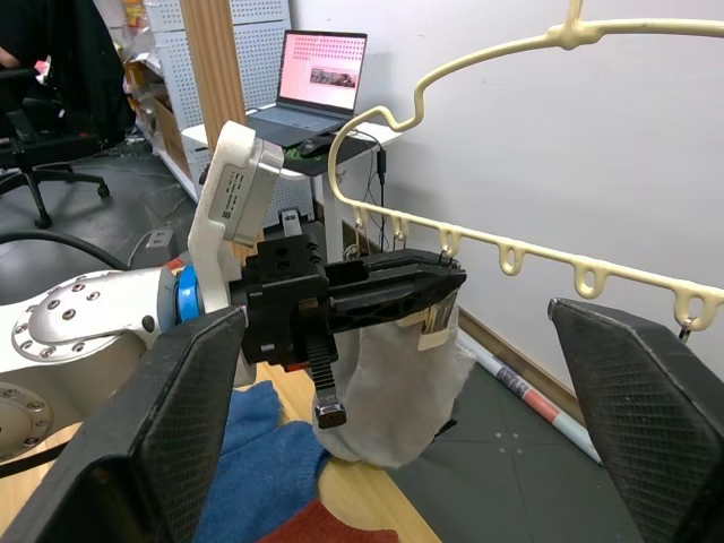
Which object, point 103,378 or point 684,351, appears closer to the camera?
point 684,351

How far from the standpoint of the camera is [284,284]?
179mm

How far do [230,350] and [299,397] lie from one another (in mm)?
365

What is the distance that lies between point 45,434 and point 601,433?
0.750ft

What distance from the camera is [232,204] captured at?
0.174 m

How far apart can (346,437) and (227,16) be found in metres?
0.375

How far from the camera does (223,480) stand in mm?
360

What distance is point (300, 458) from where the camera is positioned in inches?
14.92

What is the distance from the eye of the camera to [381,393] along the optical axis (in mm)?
309

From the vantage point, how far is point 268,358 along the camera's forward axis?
0.197 meters

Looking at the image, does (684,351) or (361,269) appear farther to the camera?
(361,269)

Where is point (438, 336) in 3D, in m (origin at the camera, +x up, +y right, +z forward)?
(-0.039, 0.044, 0.256)

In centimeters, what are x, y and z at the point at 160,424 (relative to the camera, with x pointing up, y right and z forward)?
(-2.2, -2.9, 6.3)

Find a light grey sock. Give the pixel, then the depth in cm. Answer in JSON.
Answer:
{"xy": [396, 391], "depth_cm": 30.9}

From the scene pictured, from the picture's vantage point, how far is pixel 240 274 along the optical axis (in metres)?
0.194

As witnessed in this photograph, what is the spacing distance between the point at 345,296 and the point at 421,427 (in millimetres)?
182

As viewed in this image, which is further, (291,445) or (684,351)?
(291,445)

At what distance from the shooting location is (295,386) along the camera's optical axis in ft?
1.476
